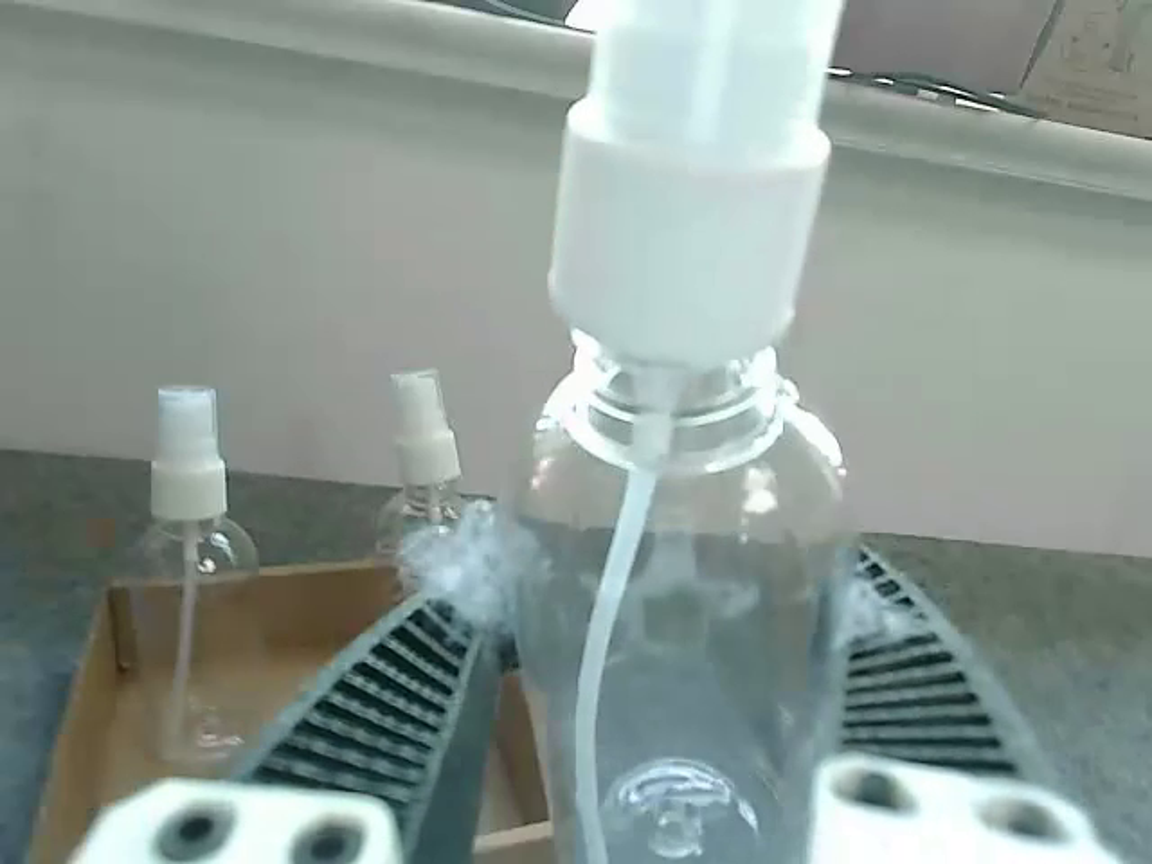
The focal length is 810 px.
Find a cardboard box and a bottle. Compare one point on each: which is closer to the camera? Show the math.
Cardboard box: pixel (310, 611), depth: about 36.1 cm
Bottle: pixel (193, 566), depth: about 27.8 cm
Compare the depths: 27.8 < 36.1
Closer to the camera: bottle
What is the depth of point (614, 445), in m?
0.098
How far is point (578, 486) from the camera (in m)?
0.099
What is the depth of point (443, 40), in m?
0.386
